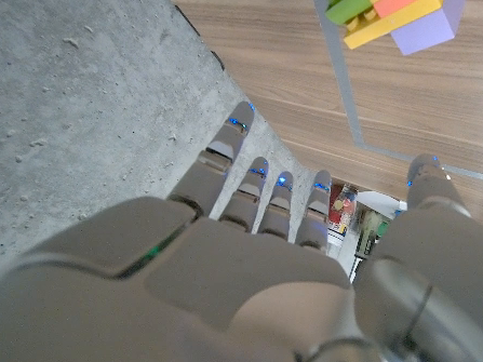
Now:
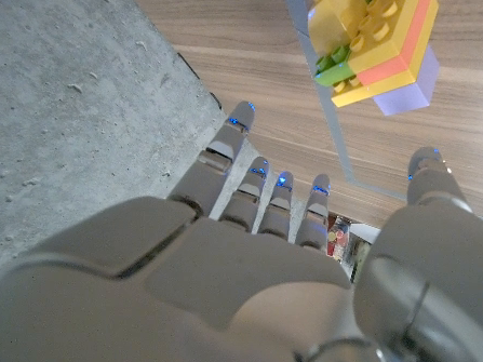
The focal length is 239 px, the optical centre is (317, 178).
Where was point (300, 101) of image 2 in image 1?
[308, 54]
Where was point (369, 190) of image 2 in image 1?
[378, 154]
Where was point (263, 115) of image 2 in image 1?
[267, 73]
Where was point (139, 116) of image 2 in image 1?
[140, 75]
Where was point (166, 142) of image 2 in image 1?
[170, 104]
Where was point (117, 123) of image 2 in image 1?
[118, 83]
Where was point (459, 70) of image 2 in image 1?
out of view
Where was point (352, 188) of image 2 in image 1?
[361, 152]
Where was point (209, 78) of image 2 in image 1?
[209, 34]
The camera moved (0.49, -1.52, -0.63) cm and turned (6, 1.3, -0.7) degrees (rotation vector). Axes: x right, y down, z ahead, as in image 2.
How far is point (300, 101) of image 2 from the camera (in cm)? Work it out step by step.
Match in image 1: (308, 54)
Lens distortion: small, but non-square pixels can throw off triangulation
Depth by eye ≈ 31.0 cm
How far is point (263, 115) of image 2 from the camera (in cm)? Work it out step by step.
Match in image 1: (267, 73)
Lens distortion: small, but non-square pixels can throw off triangulation
Depth by eye ≈ 38.5 cm
